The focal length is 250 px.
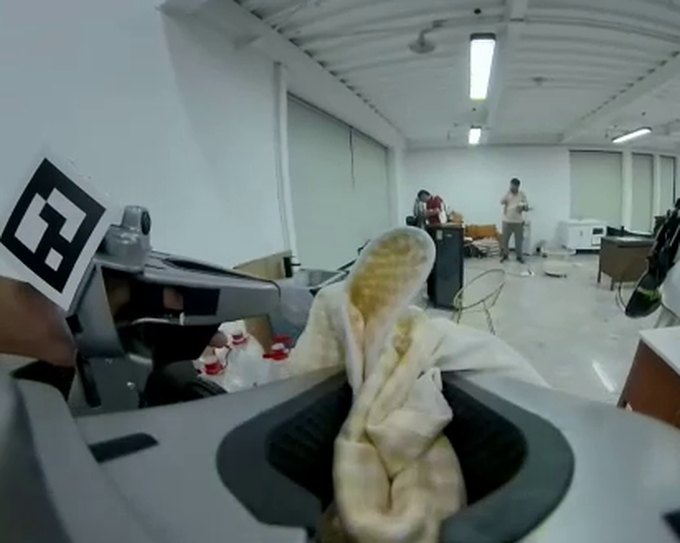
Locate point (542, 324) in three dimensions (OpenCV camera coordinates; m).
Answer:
(2.192, 0.645, 2.172)

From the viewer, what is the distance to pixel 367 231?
4.528 m

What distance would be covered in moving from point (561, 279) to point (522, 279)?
0.713 m

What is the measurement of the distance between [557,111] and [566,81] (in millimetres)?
1250

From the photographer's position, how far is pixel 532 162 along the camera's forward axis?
13.525 ft

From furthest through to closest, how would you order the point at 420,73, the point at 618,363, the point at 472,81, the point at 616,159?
the point at 616,159, the point at 420,73, the point at 472,81, the point at 618,363

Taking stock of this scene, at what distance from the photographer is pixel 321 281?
7.502 feet

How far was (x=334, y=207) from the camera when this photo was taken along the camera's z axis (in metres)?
3.433

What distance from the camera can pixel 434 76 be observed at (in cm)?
240.0

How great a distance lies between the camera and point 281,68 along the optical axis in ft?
6.329

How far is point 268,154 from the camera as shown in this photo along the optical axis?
79.73 inches

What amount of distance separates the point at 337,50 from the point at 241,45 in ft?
3.296

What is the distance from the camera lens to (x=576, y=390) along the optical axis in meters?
1.230

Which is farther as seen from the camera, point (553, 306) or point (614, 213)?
point (614, 213)

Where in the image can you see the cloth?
(385,378)

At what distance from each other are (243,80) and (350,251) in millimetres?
2783

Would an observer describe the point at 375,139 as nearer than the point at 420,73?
No

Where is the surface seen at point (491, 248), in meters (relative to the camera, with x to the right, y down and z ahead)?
(3.498, -0.509, 5.092)
